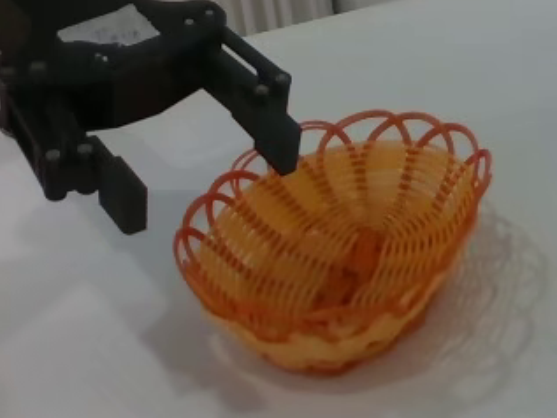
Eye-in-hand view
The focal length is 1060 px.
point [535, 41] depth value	73 cm
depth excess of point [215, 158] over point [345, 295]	17 cm
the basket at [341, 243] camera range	50 cm
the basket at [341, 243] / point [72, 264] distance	14 cm
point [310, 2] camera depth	186 cm
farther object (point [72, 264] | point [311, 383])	Point [72, 264]
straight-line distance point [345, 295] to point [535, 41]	34 cm
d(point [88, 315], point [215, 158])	17 cm
